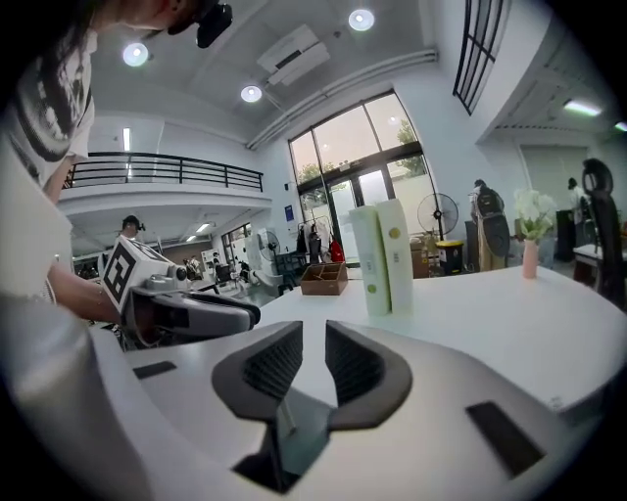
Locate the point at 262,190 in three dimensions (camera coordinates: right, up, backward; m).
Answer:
(-1.761, 1.955, -4.805)

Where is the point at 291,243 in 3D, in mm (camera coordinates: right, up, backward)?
(-647, 97, -4452)

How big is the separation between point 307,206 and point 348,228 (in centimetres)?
144.5

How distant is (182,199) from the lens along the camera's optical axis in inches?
102.69

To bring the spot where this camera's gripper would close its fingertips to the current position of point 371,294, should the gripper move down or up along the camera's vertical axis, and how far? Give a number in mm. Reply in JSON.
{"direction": "down", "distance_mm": 86}

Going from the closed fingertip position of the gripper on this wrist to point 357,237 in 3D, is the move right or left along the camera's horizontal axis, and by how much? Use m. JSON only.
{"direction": "right", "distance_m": 0.132}

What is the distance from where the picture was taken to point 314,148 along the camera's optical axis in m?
3.912

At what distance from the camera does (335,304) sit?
536mm

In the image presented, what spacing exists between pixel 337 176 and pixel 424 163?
214.8 centimetres

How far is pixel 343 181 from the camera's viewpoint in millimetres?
3677

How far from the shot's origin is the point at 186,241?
5537 mm

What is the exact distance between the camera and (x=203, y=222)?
456.4 centimetres

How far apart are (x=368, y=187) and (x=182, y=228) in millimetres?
6591

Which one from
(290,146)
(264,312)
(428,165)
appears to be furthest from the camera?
(290,146)

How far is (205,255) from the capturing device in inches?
218.11

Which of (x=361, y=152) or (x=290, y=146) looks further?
(x=290, y=146)

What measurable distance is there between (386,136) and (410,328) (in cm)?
417.0

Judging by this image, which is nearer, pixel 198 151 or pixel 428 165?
pixel 428 165

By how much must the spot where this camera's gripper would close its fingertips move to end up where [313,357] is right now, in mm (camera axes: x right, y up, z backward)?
(10, -200, -181)

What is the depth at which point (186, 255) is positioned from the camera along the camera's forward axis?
17.904ft

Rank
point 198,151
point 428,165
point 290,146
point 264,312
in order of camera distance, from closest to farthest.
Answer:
point 264,312 → point 428,165 → point 198,151 → point 290,146

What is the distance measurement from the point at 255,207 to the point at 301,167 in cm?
195.1

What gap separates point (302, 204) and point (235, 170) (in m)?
2.374

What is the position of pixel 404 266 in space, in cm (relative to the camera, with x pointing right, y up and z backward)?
(23.4, -5.2, -34.0)

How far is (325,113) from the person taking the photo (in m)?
3.391

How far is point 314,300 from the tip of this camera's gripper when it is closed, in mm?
533

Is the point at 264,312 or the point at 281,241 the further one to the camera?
the point at 281,241
